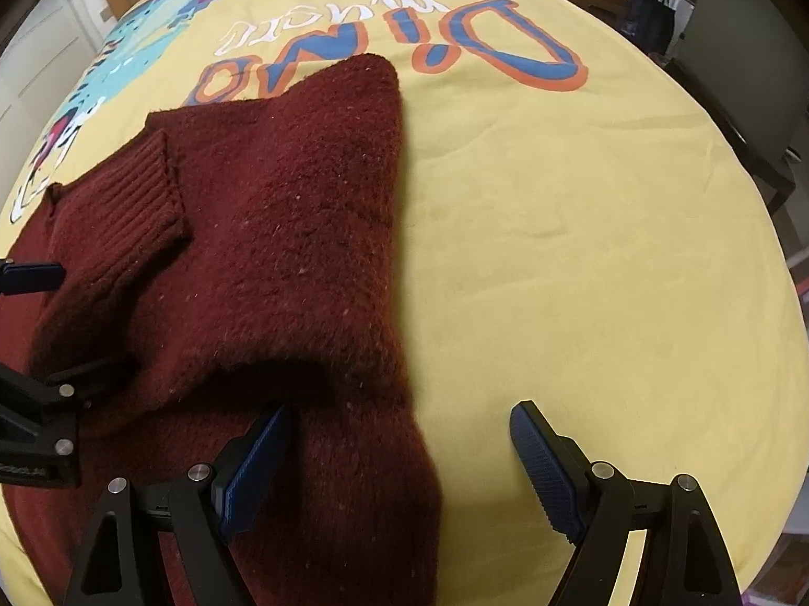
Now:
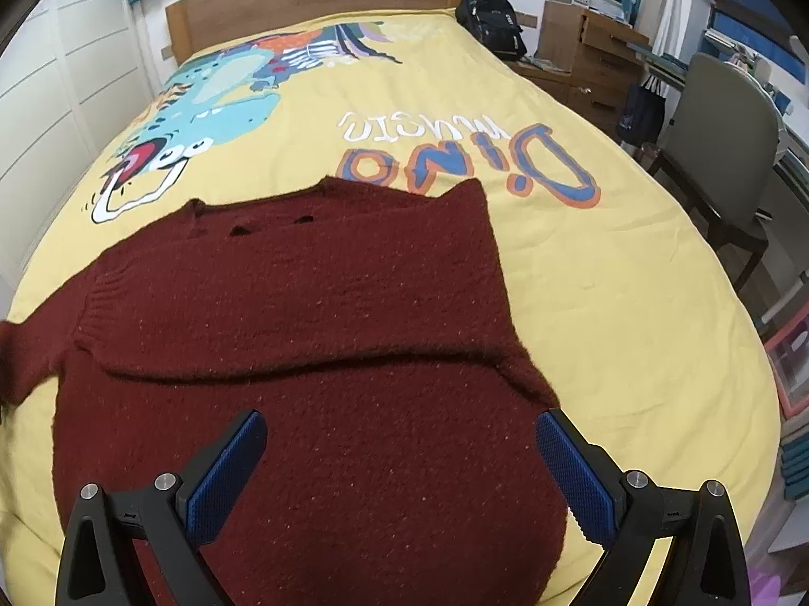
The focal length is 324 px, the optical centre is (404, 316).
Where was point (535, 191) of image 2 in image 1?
[461, 63]
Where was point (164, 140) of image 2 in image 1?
[75, 110]
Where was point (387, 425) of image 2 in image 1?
hidden
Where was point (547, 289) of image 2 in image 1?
[455, 237]
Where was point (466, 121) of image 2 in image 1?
[390, 0]
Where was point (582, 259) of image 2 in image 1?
[543, 172]
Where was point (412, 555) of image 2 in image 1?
out of view
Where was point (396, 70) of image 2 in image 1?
out of view
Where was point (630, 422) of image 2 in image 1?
hidden
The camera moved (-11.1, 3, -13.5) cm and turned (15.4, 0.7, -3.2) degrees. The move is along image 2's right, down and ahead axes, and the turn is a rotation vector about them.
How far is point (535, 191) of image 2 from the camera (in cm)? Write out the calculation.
In image 1: (461, 63)
Lens distortion: too large to triangulate
Depth ≈ 34.3 cm
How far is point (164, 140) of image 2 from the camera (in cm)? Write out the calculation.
In image 1: (75, 110)
Lens distortion: too large to triangulate
Depth ≈ 51.7 cm
